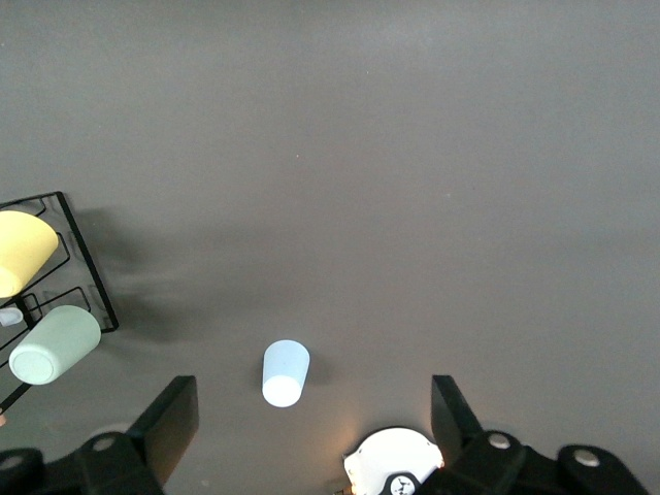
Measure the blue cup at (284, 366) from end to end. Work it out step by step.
True span ≈ 10.7 cm
Opposite edges: (277, 407), (290, 340)
Span in pixels = sqrt((290 - 277)^2 + (407 - 340)^2) = 68 px
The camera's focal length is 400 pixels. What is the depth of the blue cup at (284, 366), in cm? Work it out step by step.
Distance from the camera = focal length * true span / span in pixels = 400 * 10.7 / 68 = 62.9 cm
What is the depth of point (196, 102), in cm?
52.5
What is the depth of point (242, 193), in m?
0.57
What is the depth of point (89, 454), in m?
0.10
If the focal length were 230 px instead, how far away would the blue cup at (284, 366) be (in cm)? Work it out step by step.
Distance from the camera = focal length * true span / span in pixels = 230 * 10.7 / 68 = 36.2 cm
